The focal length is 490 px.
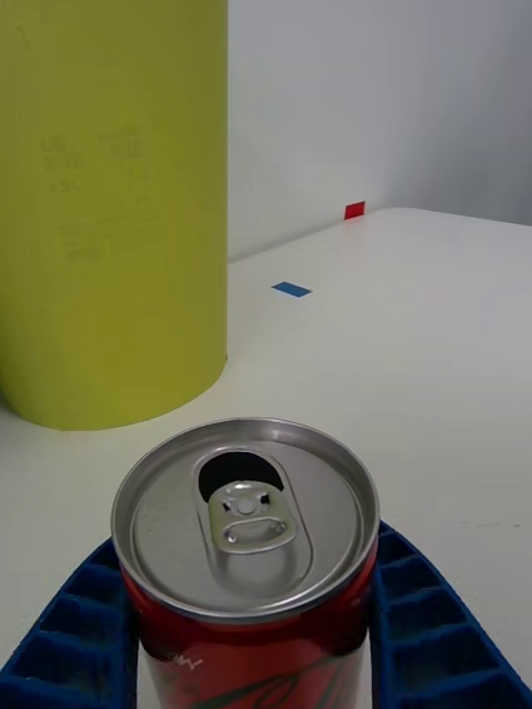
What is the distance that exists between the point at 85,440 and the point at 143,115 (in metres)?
0.176

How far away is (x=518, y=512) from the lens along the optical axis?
0.723ft

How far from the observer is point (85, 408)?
0.284m

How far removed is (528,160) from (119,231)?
34.96 inches

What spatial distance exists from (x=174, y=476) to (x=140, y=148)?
16.9 cm

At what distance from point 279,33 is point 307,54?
0.138ft

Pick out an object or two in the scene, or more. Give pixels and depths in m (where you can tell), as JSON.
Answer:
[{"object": "small red can", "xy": [249, 598]}, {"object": "light green bin", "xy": [93, 197], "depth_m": 0.224}]

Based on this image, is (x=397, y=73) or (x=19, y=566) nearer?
(x=19, y=566)

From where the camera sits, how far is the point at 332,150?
0.598m

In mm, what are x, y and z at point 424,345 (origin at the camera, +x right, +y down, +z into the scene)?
(116, -7, 362)

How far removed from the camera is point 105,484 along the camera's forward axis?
0.250 m

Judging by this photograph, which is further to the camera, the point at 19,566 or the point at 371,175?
the point at 371,175

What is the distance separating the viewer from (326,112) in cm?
56.7

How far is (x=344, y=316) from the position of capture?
413mm

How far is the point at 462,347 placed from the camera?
35.5cm

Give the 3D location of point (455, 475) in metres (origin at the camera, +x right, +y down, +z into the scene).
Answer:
(0.094, 0.060, 0.243)

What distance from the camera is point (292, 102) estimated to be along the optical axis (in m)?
0.531

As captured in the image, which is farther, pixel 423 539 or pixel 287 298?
pixel 287 298
